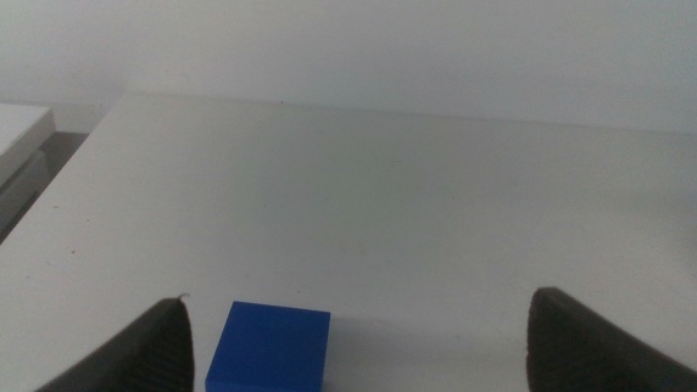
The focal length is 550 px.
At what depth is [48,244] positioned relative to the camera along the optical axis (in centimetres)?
38.9

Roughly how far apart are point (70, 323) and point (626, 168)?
1.665 ft

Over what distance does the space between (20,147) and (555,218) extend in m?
0.48

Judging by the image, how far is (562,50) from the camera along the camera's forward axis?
58.3 centimetres

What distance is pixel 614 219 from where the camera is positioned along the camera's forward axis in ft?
1.54

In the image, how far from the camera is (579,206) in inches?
19.15

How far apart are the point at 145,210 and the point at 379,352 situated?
22.0 cm

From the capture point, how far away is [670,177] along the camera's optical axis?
21.48 inches

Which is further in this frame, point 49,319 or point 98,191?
point 98,191

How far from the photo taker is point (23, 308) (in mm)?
337

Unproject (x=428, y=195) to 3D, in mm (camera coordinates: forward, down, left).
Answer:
(481, -1, -70)

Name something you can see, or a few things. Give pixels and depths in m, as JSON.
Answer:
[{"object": "blue cube", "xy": [269, 356], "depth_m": 0.256}]

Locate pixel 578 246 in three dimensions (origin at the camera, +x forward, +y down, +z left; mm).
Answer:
(434, 40, -180)

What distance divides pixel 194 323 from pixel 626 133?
20.54 inches

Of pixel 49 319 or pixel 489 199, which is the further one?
pixel 489 199

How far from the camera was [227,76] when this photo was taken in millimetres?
605

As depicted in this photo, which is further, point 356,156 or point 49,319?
point 356,156

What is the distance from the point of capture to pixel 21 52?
595 millimetres
